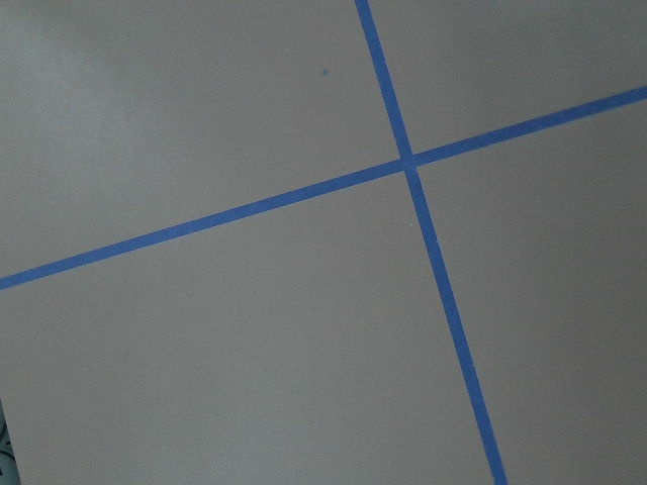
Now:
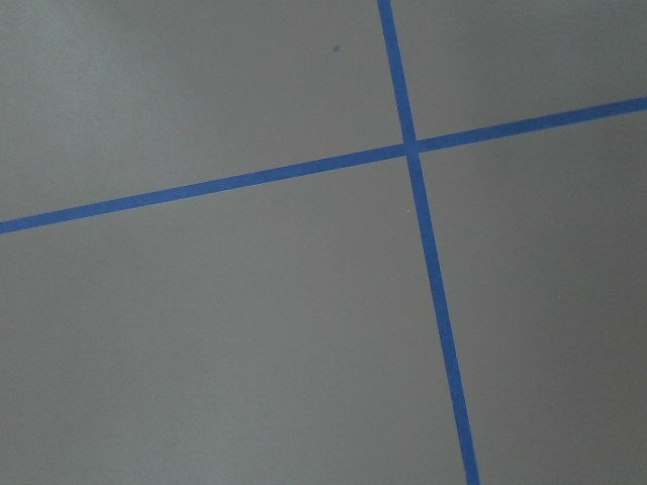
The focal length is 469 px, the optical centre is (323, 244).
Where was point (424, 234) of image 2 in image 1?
[429, 247]
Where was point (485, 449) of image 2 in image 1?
[511, 453]
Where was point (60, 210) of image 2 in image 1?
[74, 256]
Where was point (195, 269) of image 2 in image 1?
[209, 301]
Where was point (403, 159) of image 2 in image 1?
[402, 174]
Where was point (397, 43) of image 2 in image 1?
[385, 61]
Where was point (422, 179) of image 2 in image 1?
[422, 192]
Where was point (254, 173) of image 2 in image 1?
[257, 202]
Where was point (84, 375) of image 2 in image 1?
[112, 413]
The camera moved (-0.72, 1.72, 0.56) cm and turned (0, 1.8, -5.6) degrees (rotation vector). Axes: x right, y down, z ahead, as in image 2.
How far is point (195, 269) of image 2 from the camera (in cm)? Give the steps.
In image 1: (209, 301)
Lens distortion: small
Corrected for the turn = (209, 301) rotated by (0, -1.8, 5.6) degrees = (188, 289)
Parallax in y = 289 − 269 = 20 px
Pixels from centre = 289 − 244 = 45 px
Depth = (focal length × move down − pixels from centre × move ahead) ÷ parallax = (469 × 1.72 − 45 × 0.56) ÷ 20 = (806.68 − 25.2) ÷ 20 = 781.48 ÷ 20 = 39.1 cm
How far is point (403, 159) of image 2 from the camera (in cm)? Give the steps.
In image 1: (402, 174)
Lens distortion: small
Corrected for the turn = (402, 174) rotated by (0, -1.8, 5.6) degrees = (393, 182)
Parallax in y = 182 − 159 = 23 px
Pixels from centre = 182 − 244 = -62 px
Depth = (focal length × move down − pixels from centre × move ahead) ÷ parallax = (469 × 1.72 − (-62) × 0.56) ÷ 23 = (806.68 − (-34.72)) ÷ 23 = 841.4 ÷ 23 = 36.6 cm
